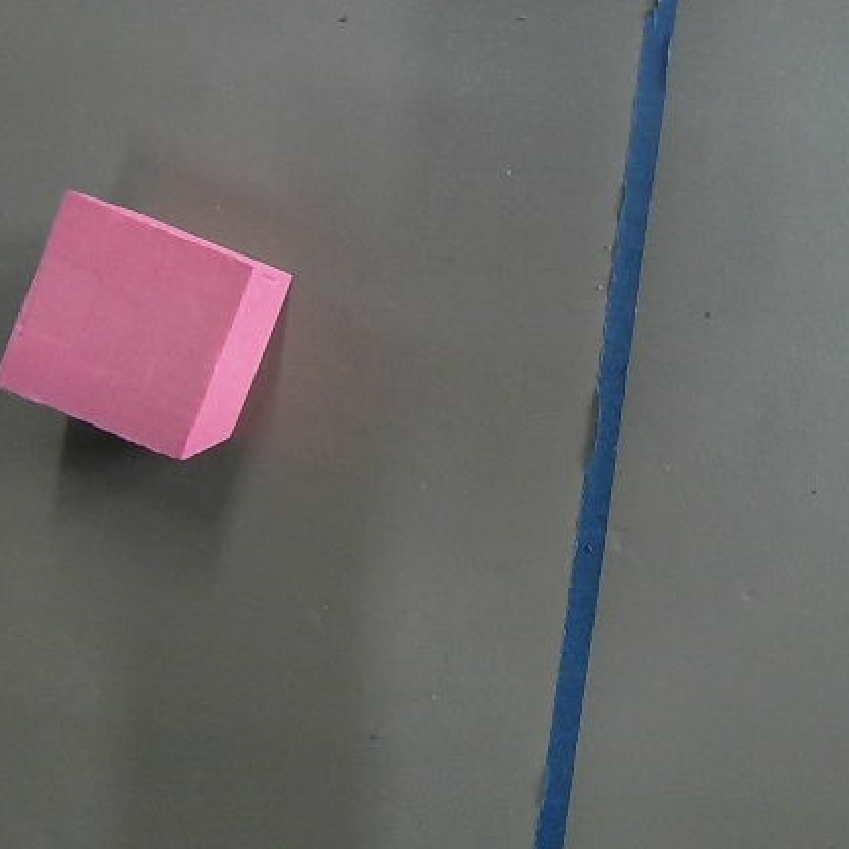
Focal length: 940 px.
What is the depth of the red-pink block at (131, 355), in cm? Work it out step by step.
Actual size: about 6.2 cm
Opposite edges: (103, 428), (182, 231)
Size in pixels = sqrt((182 - 103)^2 + (428 - 231)^2) = 212 px
Depth = focal length * actual size / size in pixels = 940 * 6.2 / 212 = 27.5 cm
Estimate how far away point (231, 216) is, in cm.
33.2
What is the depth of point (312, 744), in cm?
33.8
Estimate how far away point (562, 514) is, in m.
0.332
